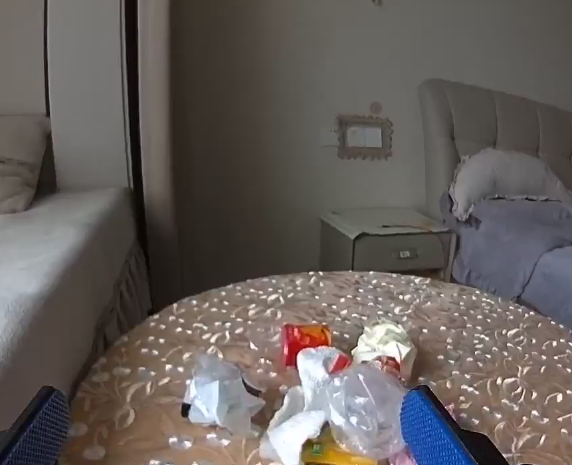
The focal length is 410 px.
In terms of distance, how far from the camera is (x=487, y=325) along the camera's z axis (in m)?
0.602

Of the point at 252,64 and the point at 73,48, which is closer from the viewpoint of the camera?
the point at 73,48

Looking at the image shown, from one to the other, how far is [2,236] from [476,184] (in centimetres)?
165.5

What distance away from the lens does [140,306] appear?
0.993 metres

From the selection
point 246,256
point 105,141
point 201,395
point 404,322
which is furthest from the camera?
point 246,256

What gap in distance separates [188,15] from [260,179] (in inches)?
29.80

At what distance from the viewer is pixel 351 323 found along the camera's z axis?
611mm

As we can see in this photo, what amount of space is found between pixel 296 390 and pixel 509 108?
202.3 cm

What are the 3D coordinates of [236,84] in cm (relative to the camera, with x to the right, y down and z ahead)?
(-18.8, -60.5, 158.6)

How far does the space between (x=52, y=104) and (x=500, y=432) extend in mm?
1343

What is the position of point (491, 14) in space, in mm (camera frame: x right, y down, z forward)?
(1126, -1181, 1770)

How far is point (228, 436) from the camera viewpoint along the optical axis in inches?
14.51

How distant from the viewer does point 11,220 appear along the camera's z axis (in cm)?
78.1

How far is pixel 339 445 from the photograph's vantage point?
309 mm

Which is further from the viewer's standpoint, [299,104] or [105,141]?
[299,104]

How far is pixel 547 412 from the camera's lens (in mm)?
387

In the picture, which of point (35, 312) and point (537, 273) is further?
point (537, 273)

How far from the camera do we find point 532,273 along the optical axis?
3.895ft

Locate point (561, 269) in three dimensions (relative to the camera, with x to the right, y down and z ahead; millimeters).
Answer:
(882, 87, 1085)

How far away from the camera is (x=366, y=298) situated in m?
0.702

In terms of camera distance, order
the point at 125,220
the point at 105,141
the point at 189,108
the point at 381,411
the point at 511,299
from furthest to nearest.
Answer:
the point at 189,108 → the point at 511,299 → the point at 105,141 → the point at 125,220 → the point at 381,411

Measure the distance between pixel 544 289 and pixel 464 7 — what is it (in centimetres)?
145.0

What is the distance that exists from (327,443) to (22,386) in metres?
0.289
